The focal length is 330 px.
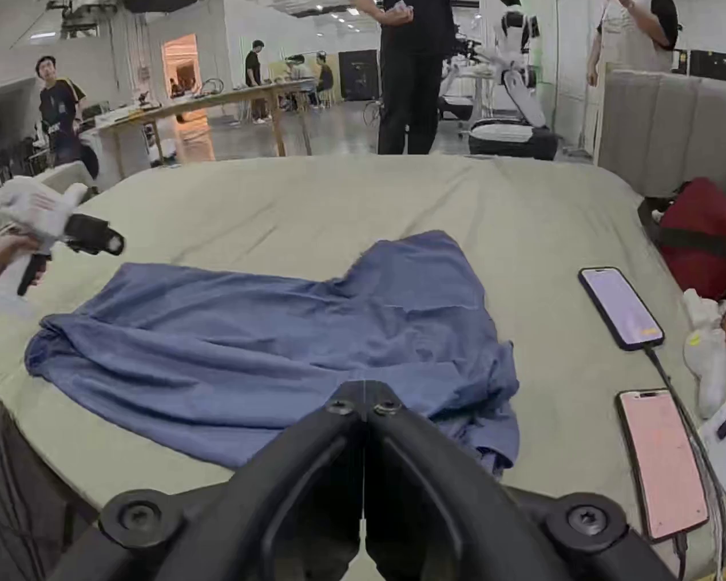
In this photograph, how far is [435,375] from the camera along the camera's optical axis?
0.28m

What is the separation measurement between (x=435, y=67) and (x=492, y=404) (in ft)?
5.84

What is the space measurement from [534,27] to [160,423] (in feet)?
9.00

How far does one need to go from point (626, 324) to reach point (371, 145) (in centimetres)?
330.8

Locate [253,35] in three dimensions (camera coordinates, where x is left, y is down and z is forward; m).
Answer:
(2.567, -5.725, 5.579)

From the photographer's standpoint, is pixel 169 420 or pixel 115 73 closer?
pixel 169 420

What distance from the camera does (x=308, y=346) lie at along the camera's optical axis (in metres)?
0.35

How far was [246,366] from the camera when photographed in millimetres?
328

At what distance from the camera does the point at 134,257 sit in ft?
1.84

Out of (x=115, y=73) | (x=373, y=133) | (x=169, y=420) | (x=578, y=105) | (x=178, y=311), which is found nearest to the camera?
(x=169, y=420)

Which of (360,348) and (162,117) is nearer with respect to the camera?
(360,348)

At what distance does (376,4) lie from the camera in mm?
1195

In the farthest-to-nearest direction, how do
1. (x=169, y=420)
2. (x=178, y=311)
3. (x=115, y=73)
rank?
(x=115, y=73) > (x=178, y=311) > (x=169, y=420)

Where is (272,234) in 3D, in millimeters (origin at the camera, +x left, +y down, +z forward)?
(176, -105, 602)

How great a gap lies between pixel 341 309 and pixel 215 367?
163mm

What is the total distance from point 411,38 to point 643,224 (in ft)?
4.76

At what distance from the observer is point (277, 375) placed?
320mm

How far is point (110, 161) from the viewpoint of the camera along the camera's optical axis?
2.07m

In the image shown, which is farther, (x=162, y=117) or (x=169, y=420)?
(x=162, y=117)

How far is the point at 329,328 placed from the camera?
37.1 centimetres

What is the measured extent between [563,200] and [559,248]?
247 millimetres

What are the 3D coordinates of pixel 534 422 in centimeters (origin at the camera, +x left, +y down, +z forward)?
(-15.8, 12.7, 26.4)

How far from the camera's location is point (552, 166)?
0.86 m
